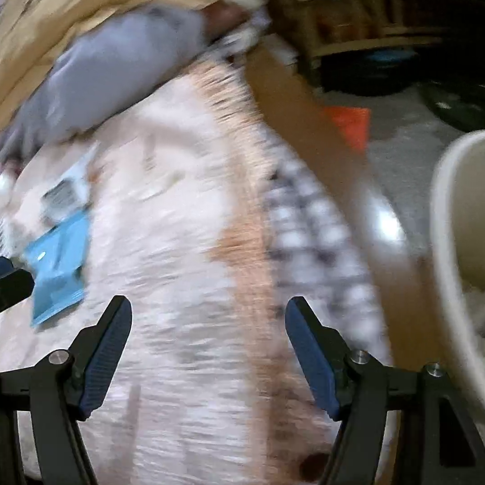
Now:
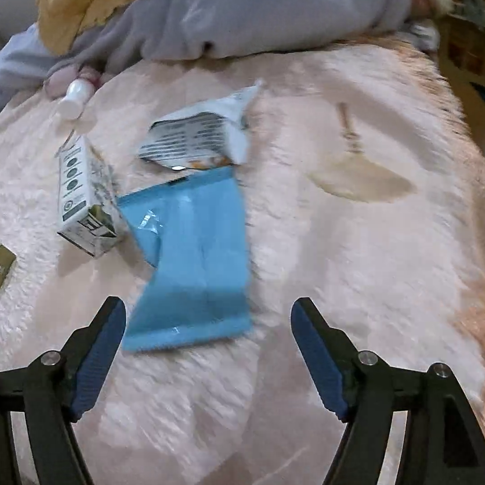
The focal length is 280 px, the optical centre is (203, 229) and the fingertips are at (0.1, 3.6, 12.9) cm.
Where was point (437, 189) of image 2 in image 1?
[202, 168]
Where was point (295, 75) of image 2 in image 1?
[125, 127]
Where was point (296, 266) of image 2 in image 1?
[108, 253]
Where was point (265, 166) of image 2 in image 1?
[101, 201]
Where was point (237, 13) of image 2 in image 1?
[76, 100]
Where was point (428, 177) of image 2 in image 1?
[196, 162]
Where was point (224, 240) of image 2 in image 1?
[72, 252]
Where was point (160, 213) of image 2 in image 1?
[46, 250]
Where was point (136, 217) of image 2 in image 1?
[35, 257]
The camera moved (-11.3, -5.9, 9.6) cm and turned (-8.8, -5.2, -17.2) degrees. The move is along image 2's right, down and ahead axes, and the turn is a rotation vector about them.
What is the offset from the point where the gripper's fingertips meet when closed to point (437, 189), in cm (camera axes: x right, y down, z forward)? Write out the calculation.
Match in image 1: (202, 168)
Lens distortion: too large to triangulate
Depth by eye: about 13.6 cm
Right of the camera: about 15.5 cm
Down from the camera: about -2.7 cm
Offset = (right, down, depth) - fingertips = (15.5, -2.7, 13.6) - (0.1, 3.6, 12.9) = (15.4, -6.3, 0.7) cm
Between the fingers? no
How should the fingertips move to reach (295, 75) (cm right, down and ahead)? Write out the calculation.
Match in image 1: (125, 127)
Lens distortion: too large to triangulate
Depth by eye: about 23.6 cm
Right of the camera: about 9.1 cm
Down from the camera: about -15.3 cm
Offset = (right, down, depth) - fingertips = (9.1, -15.3, 23.6) - (0.1, 3.6, 12.9) = (9.0, -18.9, 10.7) cm
Between the fingers? no
